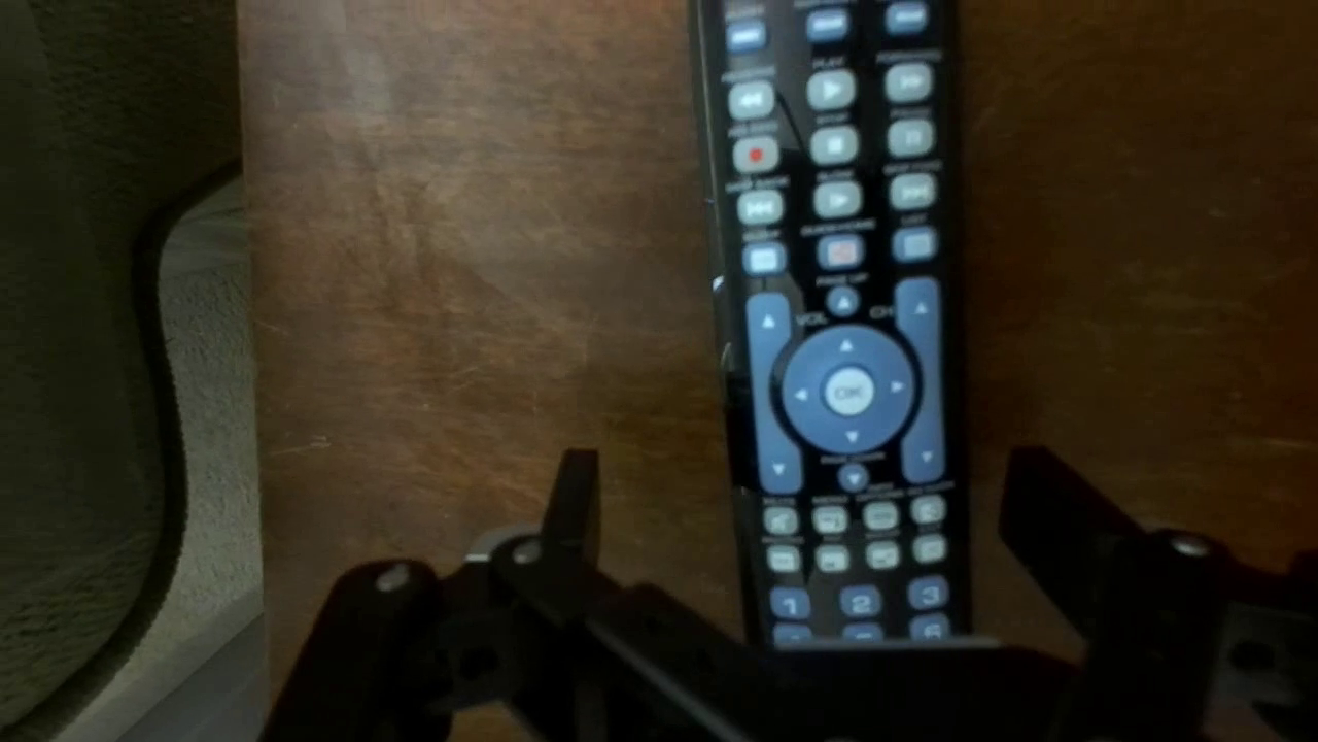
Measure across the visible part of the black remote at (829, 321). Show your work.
Actual span ≈ 4.7 cm
Opposite edges: (719, 325), (960, 318)
Span in the image = sqrt((960 - 719)^2 + (325 - 318)^2) = 241 px
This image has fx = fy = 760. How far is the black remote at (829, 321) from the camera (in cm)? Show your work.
Depth = focal length * actual span / span in the image = 760 * 4.7 / 241 = 14.8 cm
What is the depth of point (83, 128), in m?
0.193
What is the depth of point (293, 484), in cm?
19.4
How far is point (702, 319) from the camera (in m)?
0.177
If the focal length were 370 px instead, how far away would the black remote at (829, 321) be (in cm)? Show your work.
Depth = focal length * actual span / span in the image = 370 * 4.7 / 241 = 7.2 cm
